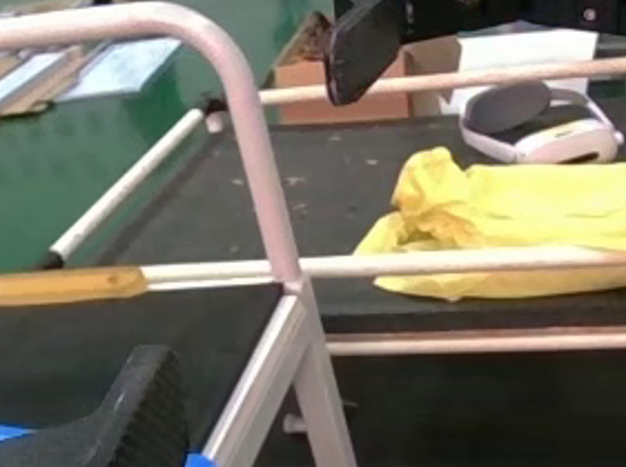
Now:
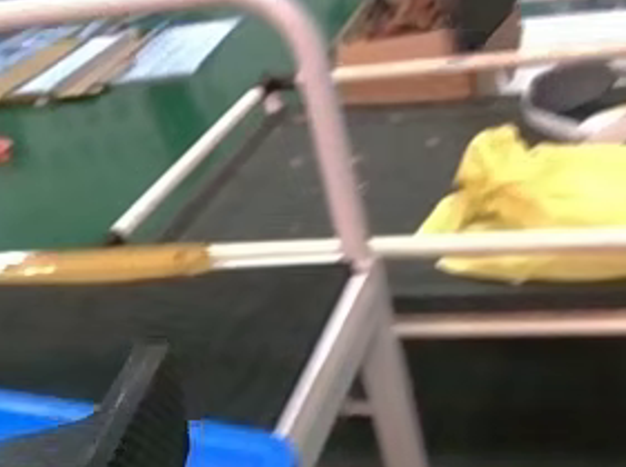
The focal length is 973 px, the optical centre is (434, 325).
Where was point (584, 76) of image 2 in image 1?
[520, 97]
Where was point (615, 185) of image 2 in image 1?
[546, 205]
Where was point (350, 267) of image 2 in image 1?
[281, 289]
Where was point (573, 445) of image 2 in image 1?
[513, 459]
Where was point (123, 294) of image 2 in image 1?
[57, 317]
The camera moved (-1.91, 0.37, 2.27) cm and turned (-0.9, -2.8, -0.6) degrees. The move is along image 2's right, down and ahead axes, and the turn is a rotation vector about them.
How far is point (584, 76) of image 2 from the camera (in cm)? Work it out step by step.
Match in image 1: (520, 97)
Lens distortion: small
With the camera's turn undone = (520, 97) rotated by (0.9, 2.8, 0.6) degrees = (571, 81)
Disparity in x = 571 - 584 = -13 px
Pixels from centre = 571 - 434 = 137 px
Depth = (focal length · move right - pixels from centre · move ahead) / disparity = (973 · (-1.91) - 137 · 2.27) / (-13) = (-1858.43 - 310.99) / (-13) = -2169.42 / (-13) = 166.9 cm
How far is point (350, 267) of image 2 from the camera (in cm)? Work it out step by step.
Match in image 1: (281, 289)
Lens distortion: small
With the camera's turn undone = (281, 289) rotated by (0.9, 2.8, 0.6) degrees = (330, 273)
Disparity in x = 330 - 350 = -20 px
Pixels from centre = 330 - 434 = -104 px
Depth = (focal length · move right - pixels from centre · move ahead) / disparity = (973 · (-1.91) - (-104) · 2.27) / (-20) = (-1858.43 - (-236.08)) / (-20) = -1622.35 / (-20) = 81.1 cm
